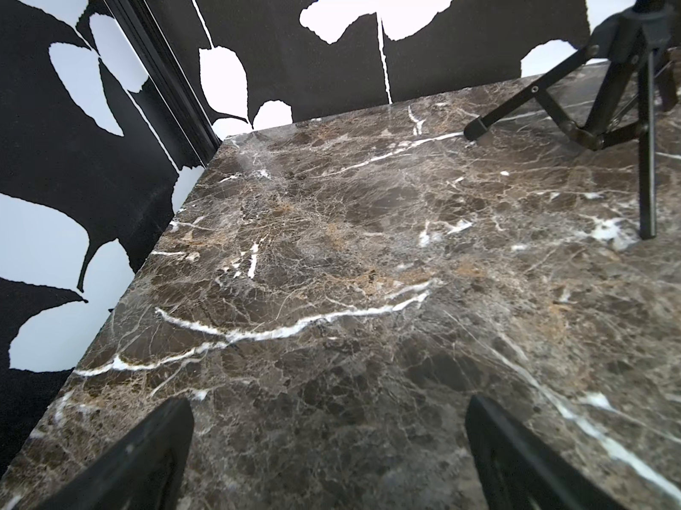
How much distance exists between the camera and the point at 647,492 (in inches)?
4.88

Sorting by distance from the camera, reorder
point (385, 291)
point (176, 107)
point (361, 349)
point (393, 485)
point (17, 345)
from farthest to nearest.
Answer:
point (176, 107) > point (17, 345) > point (385, 291) > point (361, 349) > point (393, 485)

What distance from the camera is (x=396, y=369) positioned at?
0.174 metres

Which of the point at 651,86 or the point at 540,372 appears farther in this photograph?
the point at 651,86

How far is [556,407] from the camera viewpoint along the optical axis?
0.147 m

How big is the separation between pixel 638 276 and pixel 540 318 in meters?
0.064

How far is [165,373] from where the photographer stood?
208 mm

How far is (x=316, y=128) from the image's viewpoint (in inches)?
15.69

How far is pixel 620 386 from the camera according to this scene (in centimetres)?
14.7

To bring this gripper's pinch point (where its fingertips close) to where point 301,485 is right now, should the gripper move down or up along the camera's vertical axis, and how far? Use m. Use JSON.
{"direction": "down", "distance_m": 0.063}

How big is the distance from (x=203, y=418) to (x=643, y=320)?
0.260m

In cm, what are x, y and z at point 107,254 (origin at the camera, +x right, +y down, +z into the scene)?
(-27.0, -0.1, 31.9)

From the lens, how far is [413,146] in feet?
1.040

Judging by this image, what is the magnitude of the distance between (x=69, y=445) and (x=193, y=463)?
0.101 meters

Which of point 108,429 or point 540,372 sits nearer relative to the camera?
point 540,372

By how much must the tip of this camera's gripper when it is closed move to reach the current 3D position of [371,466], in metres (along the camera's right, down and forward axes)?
(0.020, 0.052, 0.052)

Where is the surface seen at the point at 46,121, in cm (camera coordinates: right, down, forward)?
(-29.4, -12.5, 26.9)

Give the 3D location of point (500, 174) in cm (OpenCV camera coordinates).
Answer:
(14.1, -6.7, 25.8)

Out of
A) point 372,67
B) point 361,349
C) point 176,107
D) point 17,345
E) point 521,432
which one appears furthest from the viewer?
point 176,107

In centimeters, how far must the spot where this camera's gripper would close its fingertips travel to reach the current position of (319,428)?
8.1

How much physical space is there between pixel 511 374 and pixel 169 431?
0.533 ft

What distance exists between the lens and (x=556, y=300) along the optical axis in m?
0.179

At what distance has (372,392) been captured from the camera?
17.0 centimetres

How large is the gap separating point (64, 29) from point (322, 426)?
0.442 metres

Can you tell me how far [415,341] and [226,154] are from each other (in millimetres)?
371

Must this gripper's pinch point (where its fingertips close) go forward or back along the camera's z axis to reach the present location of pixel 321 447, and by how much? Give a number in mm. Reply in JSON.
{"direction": "forward", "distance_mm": 61}

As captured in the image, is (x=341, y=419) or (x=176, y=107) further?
(x=176, y=107)
